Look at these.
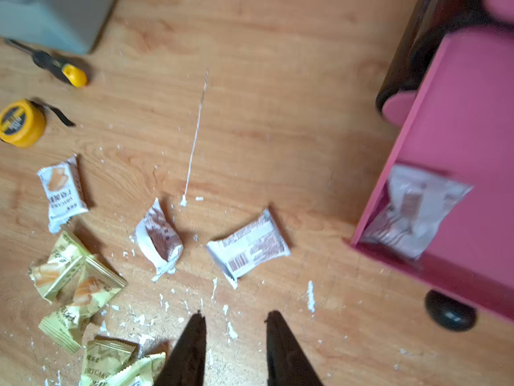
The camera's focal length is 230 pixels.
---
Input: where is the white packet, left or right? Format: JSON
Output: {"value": "left"}
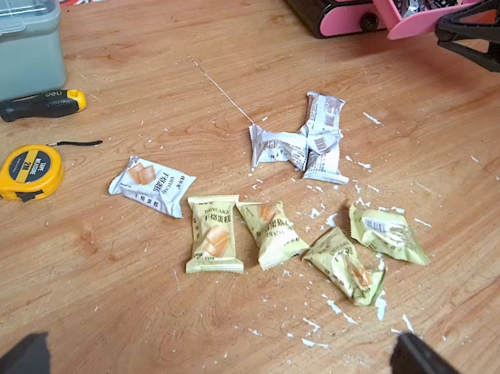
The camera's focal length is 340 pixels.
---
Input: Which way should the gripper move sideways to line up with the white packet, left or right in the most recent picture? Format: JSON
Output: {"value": "left"}
